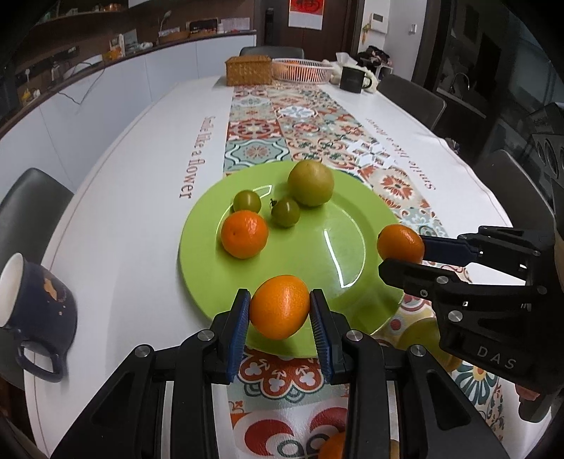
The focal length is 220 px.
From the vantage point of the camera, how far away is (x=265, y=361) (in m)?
0.145

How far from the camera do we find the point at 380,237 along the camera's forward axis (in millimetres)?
133

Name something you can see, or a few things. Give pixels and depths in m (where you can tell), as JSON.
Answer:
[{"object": "dark blue mug", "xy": [34, 304]}, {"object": "small orange mandarin", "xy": [244, 234], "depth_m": 0.169}, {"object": "round lime-green plate", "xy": [338, 247], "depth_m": 0.204}, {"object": "larger yellow-green round fruit", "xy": [311, 182], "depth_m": 0.204}]

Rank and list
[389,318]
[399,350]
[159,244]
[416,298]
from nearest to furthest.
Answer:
[399,350] < [389,318] < [416,298] < [159,244]

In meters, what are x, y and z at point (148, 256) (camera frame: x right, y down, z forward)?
(-0.134, 0.017, 0.193)

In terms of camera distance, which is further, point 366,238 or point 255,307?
point 366,238

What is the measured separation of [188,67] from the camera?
1.171 m

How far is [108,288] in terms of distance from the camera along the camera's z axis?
16.7cm

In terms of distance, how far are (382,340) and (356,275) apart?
64mm

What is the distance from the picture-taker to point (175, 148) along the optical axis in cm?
32.1

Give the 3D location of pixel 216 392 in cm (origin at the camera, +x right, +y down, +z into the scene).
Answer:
(-4.7, 11.3, 12.7)

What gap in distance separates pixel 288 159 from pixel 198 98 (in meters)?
0.443

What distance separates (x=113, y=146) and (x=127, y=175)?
7.07 inches

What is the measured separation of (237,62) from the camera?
0.516m

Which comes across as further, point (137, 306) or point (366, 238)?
point (366, 238)

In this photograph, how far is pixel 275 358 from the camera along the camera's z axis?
0.481 feet

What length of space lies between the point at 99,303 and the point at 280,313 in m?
0.194

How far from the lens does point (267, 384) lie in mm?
133
